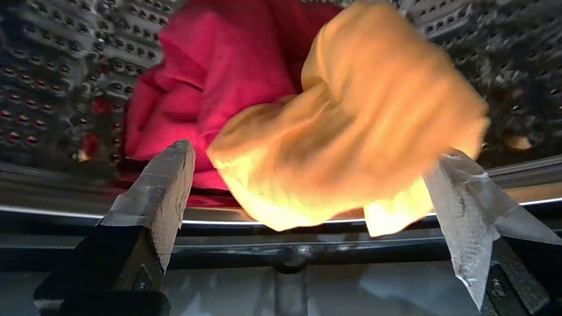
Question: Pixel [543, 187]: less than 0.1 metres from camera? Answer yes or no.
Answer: No

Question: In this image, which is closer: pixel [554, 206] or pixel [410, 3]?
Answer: pixel [554, 206]

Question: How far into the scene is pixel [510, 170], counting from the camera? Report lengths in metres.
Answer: 0.219

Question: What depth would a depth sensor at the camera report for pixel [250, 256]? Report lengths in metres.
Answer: 0.257

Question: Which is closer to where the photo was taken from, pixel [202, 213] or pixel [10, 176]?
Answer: pixel [10, 176]

